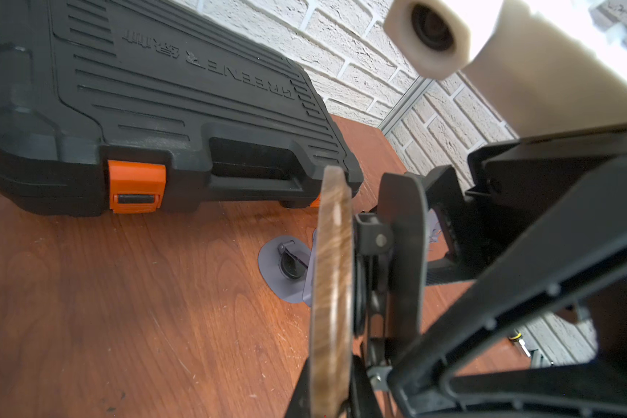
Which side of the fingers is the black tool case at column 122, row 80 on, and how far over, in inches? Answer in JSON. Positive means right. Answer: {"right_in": -7.0}
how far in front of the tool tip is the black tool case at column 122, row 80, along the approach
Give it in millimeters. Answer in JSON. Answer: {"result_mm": 174}
